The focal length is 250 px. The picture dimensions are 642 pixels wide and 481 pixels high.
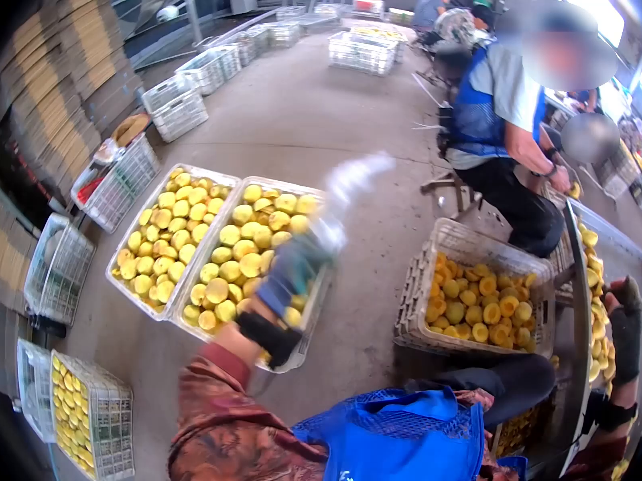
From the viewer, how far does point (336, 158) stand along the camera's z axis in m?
1.132

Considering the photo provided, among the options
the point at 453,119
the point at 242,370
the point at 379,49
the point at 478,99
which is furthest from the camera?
the point at 379,49

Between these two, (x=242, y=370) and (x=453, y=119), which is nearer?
(x=242, y=370)

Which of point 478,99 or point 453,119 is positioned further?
point 453,119

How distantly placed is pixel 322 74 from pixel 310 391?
2150 mm

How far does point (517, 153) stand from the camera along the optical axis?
51.4 centimetres

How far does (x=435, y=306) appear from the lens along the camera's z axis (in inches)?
27.68

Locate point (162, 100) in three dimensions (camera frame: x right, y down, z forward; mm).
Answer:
(-1416, -1225, 1585)

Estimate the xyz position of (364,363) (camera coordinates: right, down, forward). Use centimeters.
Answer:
(14.1, 40.6, 73.5)

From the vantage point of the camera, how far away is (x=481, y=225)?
3.263ft

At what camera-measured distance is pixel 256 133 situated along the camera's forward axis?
4.208 feet

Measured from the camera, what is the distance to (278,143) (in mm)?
1218

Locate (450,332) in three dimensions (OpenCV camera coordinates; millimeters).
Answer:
(398, 289, 653)

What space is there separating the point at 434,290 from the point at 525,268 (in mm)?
423

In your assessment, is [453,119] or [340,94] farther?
[340,94]

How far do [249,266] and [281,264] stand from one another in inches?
12.65

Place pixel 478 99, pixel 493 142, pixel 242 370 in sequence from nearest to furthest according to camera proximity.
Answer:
pixel 242 370, pixel 478 99, pixel 493 142

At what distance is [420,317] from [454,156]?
0.598 meters

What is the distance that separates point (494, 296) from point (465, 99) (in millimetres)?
683

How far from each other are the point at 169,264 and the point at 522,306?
3.725 feet

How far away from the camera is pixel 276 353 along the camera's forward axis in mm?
315

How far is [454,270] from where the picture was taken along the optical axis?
82.0 cm

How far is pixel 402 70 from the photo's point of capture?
1794 mm
